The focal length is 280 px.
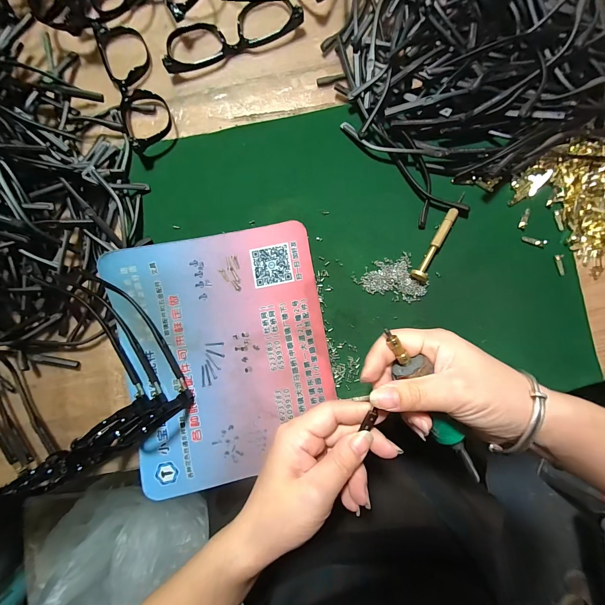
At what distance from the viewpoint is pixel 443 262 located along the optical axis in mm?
273

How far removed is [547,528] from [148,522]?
1394 mm

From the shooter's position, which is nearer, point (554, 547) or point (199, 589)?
point (199, 589)

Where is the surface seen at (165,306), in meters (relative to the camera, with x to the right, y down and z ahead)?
(-0.135, 0.004, 0.278)

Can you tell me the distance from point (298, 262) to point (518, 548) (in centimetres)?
164.4

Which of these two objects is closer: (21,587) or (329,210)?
(329,210)

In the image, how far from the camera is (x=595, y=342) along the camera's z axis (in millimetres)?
266

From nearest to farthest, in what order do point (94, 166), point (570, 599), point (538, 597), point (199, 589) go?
1. point (199, 589)
2. point (94, 166)
3. point (570, 599)
4. point (538, 597)

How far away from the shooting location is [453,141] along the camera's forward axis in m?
0.279

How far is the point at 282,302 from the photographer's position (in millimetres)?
274

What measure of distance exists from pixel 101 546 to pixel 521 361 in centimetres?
88.5

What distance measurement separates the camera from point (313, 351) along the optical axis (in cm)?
27.1

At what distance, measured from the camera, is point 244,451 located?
0.895 feet

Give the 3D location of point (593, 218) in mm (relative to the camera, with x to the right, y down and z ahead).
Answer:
(272, -79, 265)

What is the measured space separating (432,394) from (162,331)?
24.1 cm

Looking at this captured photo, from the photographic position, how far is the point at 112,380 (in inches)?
11.00

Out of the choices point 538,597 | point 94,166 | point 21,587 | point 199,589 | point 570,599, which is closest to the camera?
point 199,589

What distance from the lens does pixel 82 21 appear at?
0.273m

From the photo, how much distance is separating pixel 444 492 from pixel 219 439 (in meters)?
0.254

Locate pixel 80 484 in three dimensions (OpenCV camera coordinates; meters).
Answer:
(-0.556, 0.456, 0.710)

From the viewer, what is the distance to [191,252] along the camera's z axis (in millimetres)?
276

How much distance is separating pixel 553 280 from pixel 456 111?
0.607ft

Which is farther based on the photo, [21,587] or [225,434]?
[21,587]
